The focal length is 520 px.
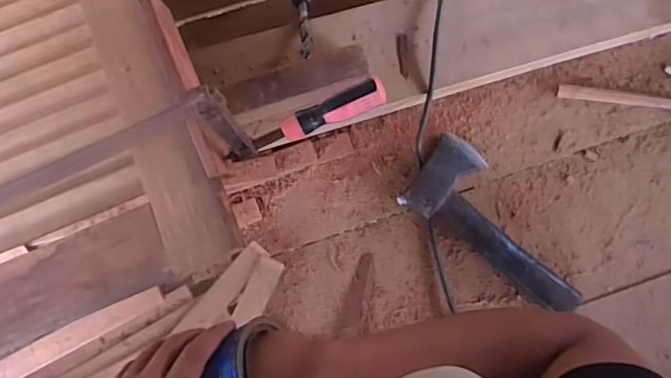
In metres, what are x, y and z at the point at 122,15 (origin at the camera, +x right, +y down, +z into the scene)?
(-0.206, -0.170, 0.514)

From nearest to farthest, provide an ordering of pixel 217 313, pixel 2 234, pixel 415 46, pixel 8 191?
1. pixel 8 191
2. pixel 2 234
3. pixel 415 46
4. pixel 217 313

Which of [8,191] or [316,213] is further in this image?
[316,213]

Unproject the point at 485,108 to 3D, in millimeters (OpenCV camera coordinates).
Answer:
(206, -109, 687)

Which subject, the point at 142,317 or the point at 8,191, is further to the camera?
the point at 142,317

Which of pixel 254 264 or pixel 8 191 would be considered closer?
pixel 8 191

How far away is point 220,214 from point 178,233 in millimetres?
41

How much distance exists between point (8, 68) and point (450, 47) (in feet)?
1.533

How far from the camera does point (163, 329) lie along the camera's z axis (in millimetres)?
669

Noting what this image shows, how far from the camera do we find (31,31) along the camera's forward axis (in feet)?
1.772

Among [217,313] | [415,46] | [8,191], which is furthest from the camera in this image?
[217,313]

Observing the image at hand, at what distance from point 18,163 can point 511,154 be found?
1.858ft

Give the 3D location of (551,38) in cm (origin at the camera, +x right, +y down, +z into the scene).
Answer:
(27.2, -18.9, 62.1)

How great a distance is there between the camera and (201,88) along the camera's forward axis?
405 mm

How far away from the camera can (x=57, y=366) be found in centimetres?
66.0

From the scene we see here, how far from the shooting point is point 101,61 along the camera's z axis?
1.694 ft

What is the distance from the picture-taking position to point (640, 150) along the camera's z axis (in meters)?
0.680

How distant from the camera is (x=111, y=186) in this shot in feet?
1.667

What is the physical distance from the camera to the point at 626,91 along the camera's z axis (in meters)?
0.689

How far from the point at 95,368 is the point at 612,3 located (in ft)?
2.528

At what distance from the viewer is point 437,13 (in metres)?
0.595

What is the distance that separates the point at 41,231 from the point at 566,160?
24.28 inches

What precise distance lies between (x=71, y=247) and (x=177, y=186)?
0.106 m
